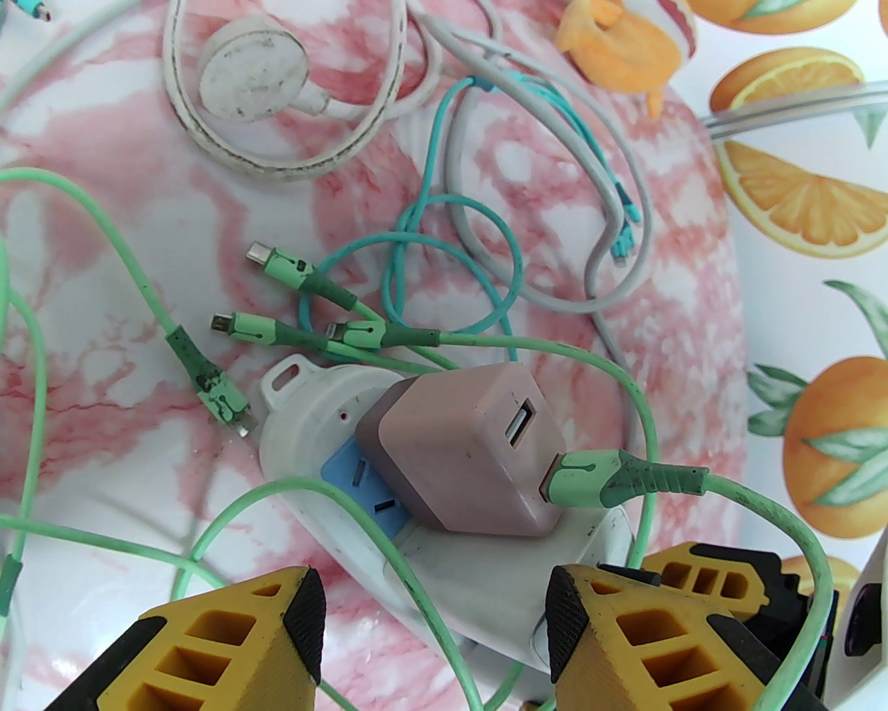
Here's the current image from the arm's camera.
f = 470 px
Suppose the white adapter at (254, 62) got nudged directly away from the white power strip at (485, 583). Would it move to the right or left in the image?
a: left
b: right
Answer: a
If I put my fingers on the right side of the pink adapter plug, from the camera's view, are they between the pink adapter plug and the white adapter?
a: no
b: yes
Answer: a
